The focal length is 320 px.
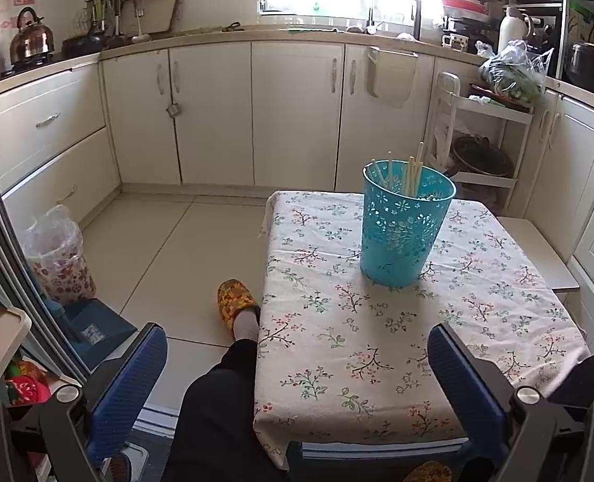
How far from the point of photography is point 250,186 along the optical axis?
149.6 centimetres

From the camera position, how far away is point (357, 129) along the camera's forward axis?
128.4 cm

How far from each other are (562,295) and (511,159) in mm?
662

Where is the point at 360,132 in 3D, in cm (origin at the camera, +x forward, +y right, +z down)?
(128.8, 26.9, -45.5)

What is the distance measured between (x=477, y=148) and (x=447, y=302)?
3.249 feet

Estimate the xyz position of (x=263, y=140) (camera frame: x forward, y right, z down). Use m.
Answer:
(1.352, -0.147, -0.436)

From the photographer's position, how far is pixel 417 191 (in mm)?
472

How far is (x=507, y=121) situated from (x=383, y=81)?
59.6cm

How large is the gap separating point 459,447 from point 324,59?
4.429 feet

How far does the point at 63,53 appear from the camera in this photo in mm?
1105

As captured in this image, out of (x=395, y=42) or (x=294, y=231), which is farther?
(x=395, y=42)

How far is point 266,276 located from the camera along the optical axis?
0.486 meters

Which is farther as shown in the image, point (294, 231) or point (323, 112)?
point (323, 112)

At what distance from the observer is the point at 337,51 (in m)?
1.102

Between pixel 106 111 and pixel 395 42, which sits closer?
pixel 395 42

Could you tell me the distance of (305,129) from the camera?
4.292 feet

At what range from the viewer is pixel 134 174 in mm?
1491
